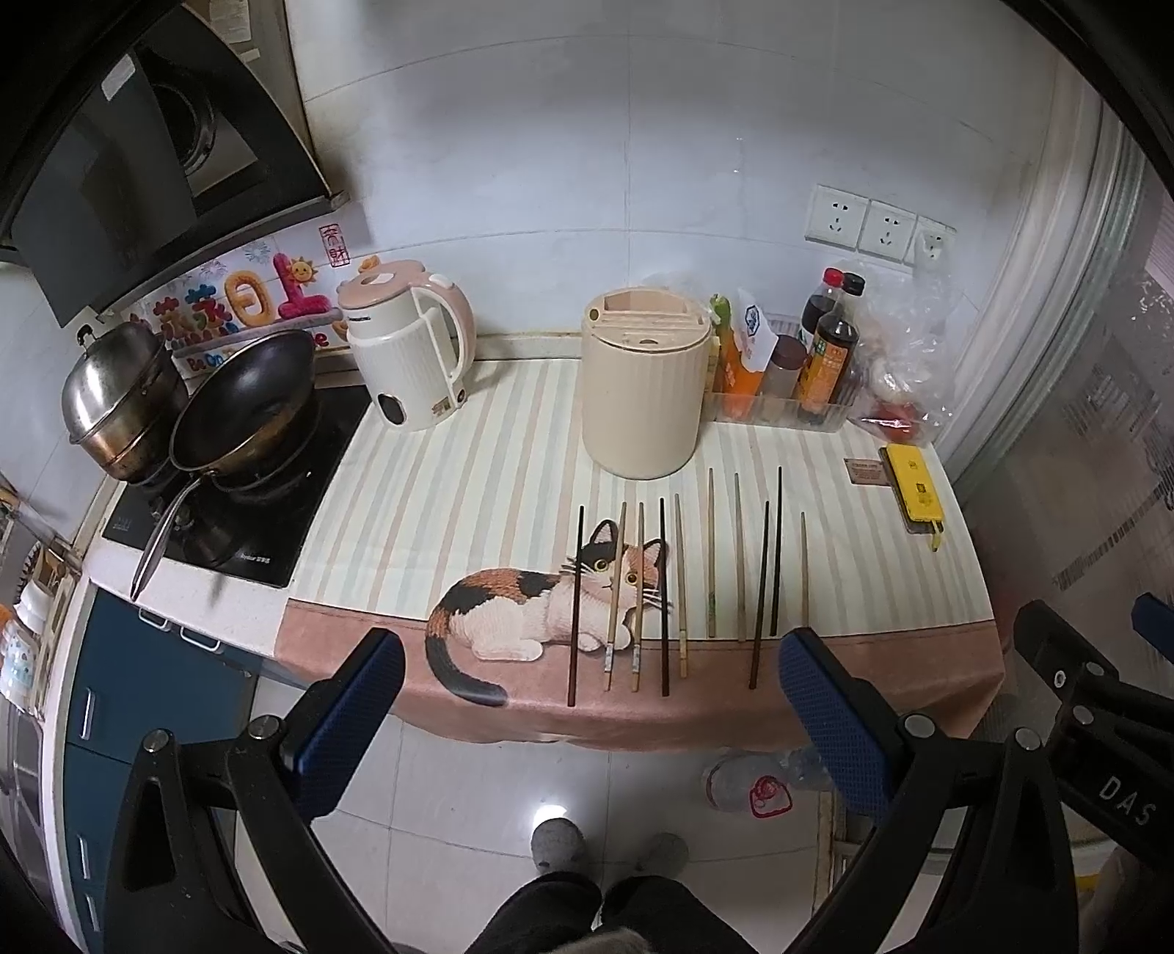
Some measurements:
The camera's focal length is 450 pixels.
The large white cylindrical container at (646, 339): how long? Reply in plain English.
Around 24.2cm, longest side.
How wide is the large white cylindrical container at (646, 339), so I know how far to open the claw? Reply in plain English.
I'd estimate 14.1cm.
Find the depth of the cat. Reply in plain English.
The depth is 48.5cm.
